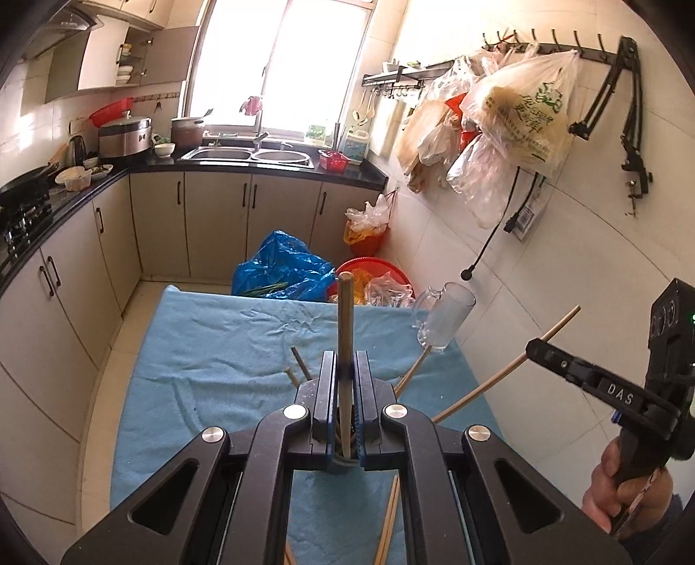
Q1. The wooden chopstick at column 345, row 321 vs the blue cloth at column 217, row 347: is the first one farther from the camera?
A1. nope

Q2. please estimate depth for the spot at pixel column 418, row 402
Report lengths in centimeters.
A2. 46.4 centimeters

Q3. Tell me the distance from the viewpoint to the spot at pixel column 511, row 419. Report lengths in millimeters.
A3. 541 millimeters

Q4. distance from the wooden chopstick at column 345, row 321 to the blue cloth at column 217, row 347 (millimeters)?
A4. 419 millimeters

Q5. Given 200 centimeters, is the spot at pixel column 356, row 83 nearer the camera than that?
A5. yep

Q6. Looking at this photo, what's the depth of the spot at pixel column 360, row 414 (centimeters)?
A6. 7.8 centimeters

